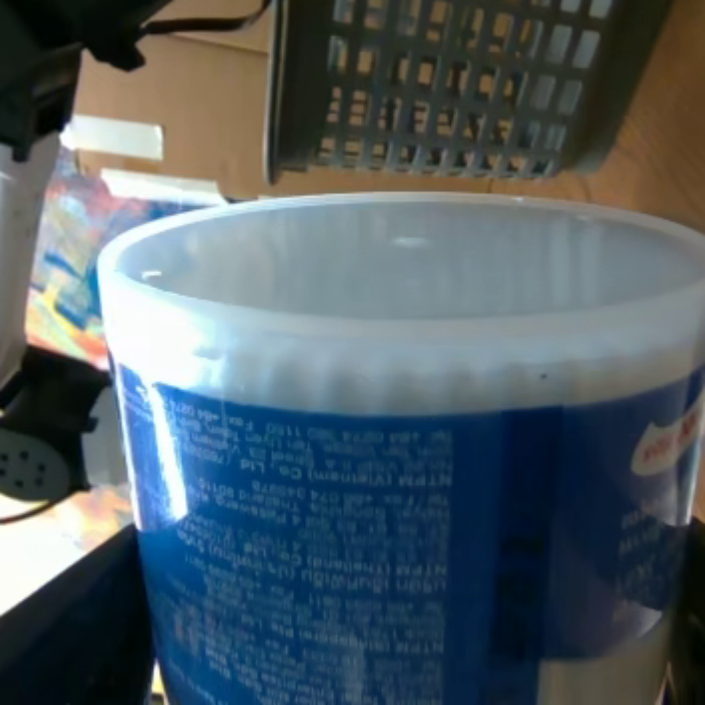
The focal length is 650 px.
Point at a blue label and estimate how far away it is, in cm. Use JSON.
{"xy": [390, 556], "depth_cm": 6.3}
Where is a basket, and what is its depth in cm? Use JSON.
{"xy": [438, 78], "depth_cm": 49.0}
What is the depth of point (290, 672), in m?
0.07
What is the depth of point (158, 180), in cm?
98.3
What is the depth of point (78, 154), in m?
0.98
